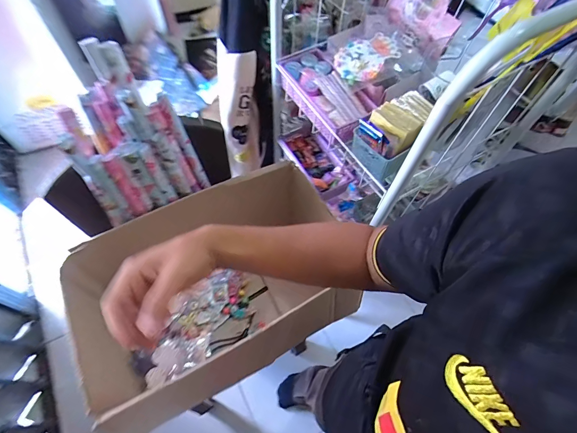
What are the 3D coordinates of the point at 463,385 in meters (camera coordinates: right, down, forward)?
(0.108, 0.105, 0.200)

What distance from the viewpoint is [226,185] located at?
84.2 cm

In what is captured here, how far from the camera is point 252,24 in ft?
2.467

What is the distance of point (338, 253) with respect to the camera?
0.417 meters

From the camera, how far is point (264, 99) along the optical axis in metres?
0.964

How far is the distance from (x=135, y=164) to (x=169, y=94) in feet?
4.643

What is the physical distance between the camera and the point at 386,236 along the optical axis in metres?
0.366

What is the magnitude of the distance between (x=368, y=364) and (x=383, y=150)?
37.7 cm

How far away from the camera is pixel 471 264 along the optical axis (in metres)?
0.208

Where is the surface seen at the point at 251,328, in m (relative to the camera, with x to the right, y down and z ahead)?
(-0.099, 0.303, 0.875)

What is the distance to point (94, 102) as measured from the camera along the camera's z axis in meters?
0.576

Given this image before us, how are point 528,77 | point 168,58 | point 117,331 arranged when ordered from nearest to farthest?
point 117,331, point 528,77, point 168,58

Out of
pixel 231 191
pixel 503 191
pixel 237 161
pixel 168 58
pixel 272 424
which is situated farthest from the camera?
pixel 168 58

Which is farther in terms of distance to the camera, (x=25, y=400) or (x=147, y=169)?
(x=25, y=400)

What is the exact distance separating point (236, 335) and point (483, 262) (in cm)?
77.5

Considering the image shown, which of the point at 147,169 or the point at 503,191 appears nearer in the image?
the point at 503,191

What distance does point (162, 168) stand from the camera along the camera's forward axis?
67.6 cm

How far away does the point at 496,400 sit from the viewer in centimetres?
18.1

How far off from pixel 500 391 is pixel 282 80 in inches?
29.44

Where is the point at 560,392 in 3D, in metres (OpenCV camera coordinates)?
(0.134, 0.086, 0.159)

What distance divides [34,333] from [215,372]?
1.097m

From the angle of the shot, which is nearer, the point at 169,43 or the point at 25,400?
the point at 25,400

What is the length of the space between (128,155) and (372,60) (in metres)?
0.547
